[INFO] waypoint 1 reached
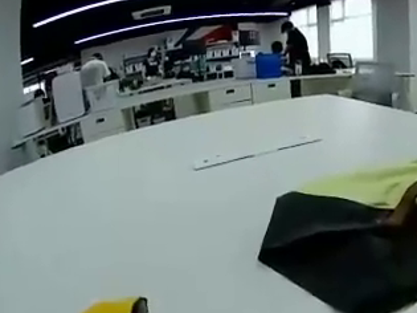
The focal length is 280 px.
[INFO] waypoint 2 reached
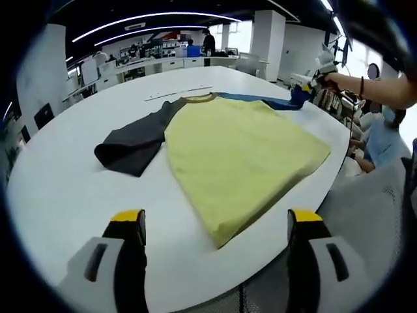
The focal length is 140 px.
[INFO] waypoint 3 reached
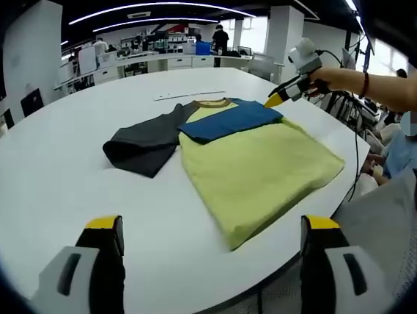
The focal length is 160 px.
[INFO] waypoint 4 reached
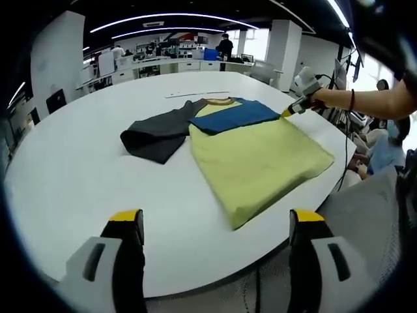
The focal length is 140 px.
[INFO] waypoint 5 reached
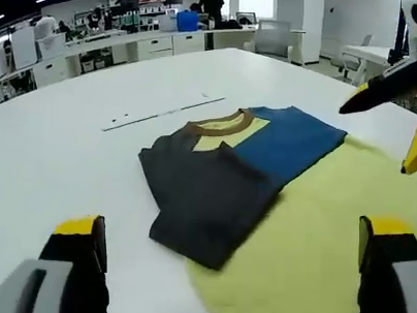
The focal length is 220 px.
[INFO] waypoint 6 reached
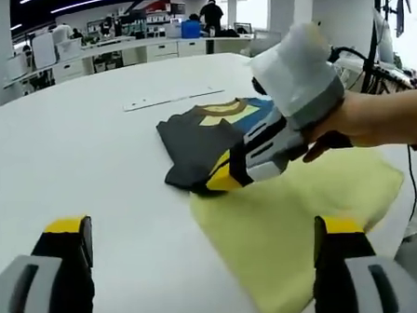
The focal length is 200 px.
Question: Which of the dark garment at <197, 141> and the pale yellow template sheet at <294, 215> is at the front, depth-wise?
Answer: Between the dark garment at <197, 141> and the pale yellow template sheet at <294, 215>, the one that comes first in depth is the pale yellow template sheet.

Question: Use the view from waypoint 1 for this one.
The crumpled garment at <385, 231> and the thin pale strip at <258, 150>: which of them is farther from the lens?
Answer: Out of the crumpled garment at <385, 231> and the thin pale strip at <258, 150>, the one further from the camera is the thin pale strip.

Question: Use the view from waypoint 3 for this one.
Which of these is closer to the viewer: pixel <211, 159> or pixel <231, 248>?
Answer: Between pixel <211, 159> and pixel <231, 248>, the one more in the foreground is pixel <231, 248>.

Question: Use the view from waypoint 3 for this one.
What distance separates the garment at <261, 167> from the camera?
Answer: The garment at <261, 167> has a depth from the camera of 0.28 meters.

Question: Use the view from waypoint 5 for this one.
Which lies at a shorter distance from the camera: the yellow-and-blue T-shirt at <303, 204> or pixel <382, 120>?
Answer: Comparing how far the yellow-and-blue T-shirt at <303, 204> and pixel <382, 120> are from the camera, the nearer is the yellow-and-blue T-shirt at <303, 204>.

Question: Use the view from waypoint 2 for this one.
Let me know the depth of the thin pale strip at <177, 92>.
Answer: The thin pale strip at <177, 92> sits 0.50 meters from the camera.

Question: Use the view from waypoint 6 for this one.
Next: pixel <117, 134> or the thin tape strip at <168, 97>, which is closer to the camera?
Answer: For pixel <117, 134> versus the thin tape strip at <168, 97>, closer to the camera is pixel <117, 134>.

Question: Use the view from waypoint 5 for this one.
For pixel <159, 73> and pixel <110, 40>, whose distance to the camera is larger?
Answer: Given pixel <159, 73> and pixel <110, 40>, the farther one from the lens is pixel <110, 40>.

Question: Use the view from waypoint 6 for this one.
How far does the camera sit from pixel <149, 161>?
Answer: Pixel <149, 161> sits 0.31 meters from the camera.

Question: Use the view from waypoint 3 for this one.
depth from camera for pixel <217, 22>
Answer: In camera coordinates, pixel <217, 22> has a depth of 5.06 meters.

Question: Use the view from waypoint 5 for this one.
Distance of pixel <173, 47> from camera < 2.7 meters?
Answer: Yes

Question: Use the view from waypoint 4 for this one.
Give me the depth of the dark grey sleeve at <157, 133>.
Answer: The photo places the dark grey sleeve at <157, 133> at a depth of 0.28 meters.

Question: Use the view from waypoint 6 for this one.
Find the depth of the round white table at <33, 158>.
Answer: Looking through the camera, the round white table at <33, 158> is about 0.29 meters away.

